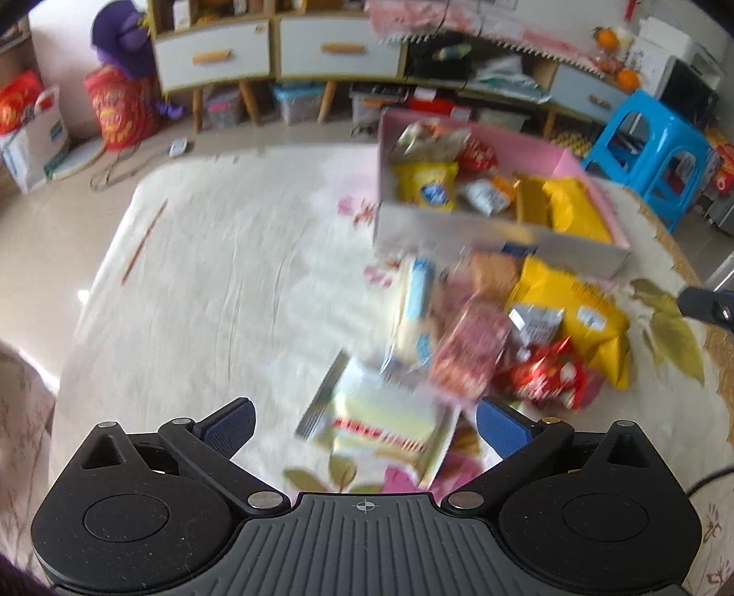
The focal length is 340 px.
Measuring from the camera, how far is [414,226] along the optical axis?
26.0cm

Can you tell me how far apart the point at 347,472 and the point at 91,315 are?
0.249 m

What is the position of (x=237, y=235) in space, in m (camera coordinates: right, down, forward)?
(-0.116, -0.072, 0.283)

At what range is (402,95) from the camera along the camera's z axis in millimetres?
935

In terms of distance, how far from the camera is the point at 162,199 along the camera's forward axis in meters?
0.307

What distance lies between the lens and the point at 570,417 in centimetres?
20.8

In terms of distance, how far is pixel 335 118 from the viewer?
1047 mm

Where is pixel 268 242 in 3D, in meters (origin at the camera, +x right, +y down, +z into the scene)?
(-0.085, -0.064, 0.281)

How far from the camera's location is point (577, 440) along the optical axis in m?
0.081

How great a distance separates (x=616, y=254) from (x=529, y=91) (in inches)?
39.34

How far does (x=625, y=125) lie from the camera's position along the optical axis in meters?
0.958

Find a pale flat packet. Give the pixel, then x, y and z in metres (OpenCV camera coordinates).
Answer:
[381, 422], at (0.008, 0.061, 0.193)

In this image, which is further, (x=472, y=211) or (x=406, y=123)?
(x=406, y=123)

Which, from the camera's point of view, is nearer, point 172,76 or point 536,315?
point 536,315

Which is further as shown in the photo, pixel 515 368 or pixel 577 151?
pixel 577 151

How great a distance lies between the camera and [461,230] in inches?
10.19

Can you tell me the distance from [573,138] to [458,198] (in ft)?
4.369

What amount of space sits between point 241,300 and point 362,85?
1002mm
